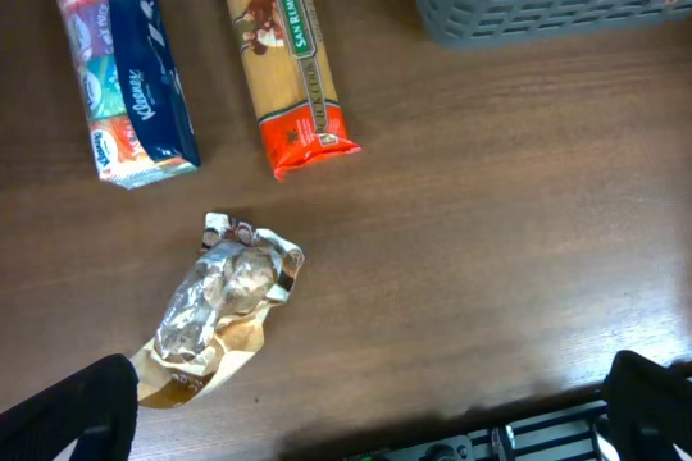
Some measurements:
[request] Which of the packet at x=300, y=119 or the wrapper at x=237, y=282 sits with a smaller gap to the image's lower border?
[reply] the wrapper
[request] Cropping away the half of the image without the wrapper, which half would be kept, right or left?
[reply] left
